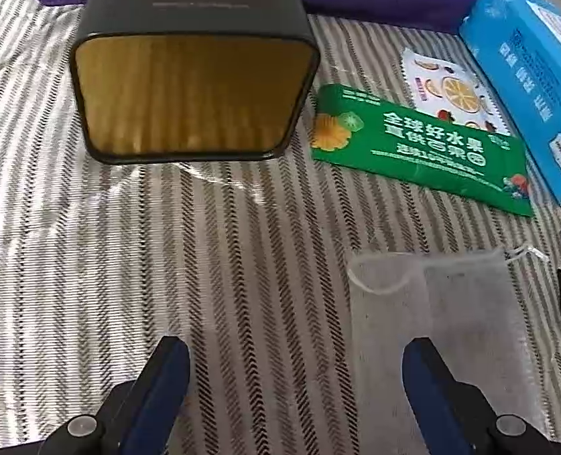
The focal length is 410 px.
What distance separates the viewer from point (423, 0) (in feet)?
0.762

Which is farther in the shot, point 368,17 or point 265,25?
point 368,17

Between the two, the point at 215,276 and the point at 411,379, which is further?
the point at 215,276

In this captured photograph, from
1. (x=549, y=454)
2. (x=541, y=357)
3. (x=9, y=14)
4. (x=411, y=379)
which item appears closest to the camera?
(x=549, y=454)

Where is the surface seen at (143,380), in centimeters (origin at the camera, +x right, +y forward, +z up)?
(-3.4, 9.2, -3.7)

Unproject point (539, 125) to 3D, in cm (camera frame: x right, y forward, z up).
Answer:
(15.3, 20.4, 6.2)

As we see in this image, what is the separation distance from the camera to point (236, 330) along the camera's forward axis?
0.440 ft

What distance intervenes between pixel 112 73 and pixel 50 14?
0.140 meters

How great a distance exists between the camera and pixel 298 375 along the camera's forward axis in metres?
0.131

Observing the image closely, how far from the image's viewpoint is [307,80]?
13.4 centimetres

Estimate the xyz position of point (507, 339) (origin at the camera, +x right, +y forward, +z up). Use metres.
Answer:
(0.098, 0.154, -0.048)

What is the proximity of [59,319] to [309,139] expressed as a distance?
0.413 feet

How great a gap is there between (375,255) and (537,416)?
4.11 inches

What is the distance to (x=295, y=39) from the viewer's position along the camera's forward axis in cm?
11.8

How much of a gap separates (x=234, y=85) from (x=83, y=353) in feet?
0.333

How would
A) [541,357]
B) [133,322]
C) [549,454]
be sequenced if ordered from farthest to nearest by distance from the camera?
[541,357] > [133,322] > [549,454]

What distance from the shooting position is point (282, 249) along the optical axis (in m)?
0.152

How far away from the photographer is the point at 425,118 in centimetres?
19.8

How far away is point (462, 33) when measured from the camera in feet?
0.855

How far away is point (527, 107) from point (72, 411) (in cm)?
27.4

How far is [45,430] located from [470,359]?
0.158 metres

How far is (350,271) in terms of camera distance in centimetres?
15.4

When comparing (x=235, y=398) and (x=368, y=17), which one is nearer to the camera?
(x=235, y=398)
